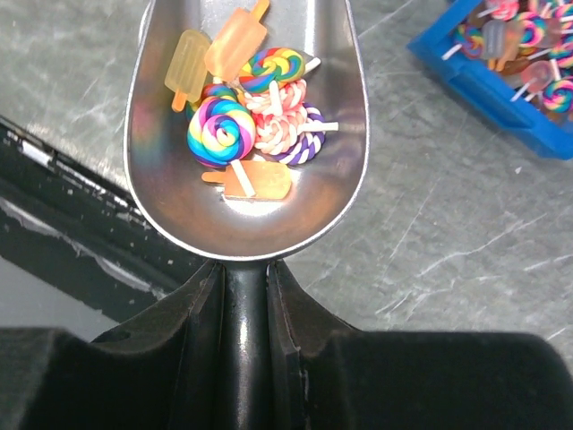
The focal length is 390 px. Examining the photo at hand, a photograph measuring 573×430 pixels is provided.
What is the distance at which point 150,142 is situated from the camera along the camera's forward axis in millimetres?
136

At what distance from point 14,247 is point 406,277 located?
1.284 ft

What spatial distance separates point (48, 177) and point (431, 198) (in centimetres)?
36.7

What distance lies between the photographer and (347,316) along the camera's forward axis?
1.307ft

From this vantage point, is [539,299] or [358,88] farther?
[539,299]

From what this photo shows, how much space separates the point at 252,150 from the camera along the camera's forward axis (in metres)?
0.156

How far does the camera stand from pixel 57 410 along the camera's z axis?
0.101 feet

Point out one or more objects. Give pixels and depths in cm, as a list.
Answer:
- metal scoop (170,193): 13.8 cm

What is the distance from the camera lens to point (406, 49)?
34.8 cm

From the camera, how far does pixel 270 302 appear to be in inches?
3.75

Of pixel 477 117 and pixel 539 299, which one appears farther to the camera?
pixel 539 299

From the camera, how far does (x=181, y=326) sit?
76mm

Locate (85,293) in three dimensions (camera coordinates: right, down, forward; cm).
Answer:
(-20.4, 8.0, 38.0)

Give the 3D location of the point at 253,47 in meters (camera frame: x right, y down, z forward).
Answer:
(-0.013, -0.067, 0.154)

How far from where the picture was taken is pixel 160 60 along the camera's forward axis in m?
0.140

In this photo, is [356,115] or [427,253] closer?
[356,115]

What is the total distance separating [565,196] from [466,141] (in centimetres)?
11.0

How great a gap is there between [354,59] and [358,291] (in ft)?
0.956
